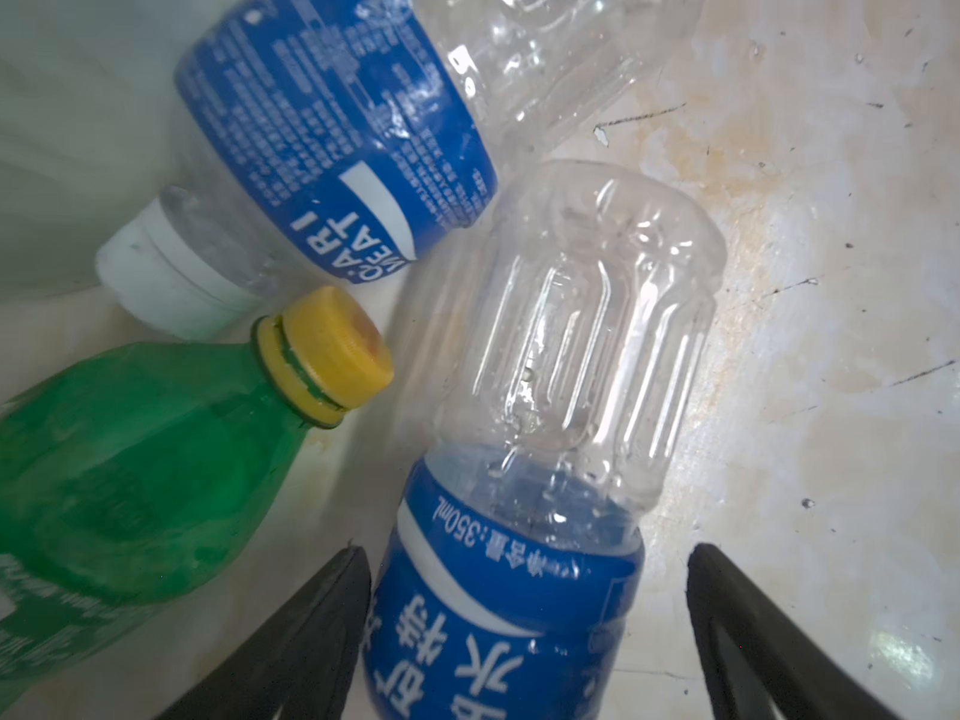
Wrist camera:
Q1. If you trim the photo inward from its right edge, which gets cut off first, the green bottle near [111, 483] or the yellow cap near [323, 351]?
A: the green bottle
B: the yellow cap
A1. B

Q2. Suppose the image is cut down the middle and the two halves trade places. Would the yellow cap near [323, 351] then sit in the right-hand half?
A: yes
B: no
A2. A

Q3. Would pushing the green bottle near [111, 483] toward the gripper mean moving it leftward in the camera's view?
A: yes
B: no
A3. B

Q4. If the photo is revealed on screen with an upward wipe, which of the yellow cap near [323, 351] or the green bottle near [111, 483] shows up first?
A: the yellow cap
B: the green bottle
A4. B

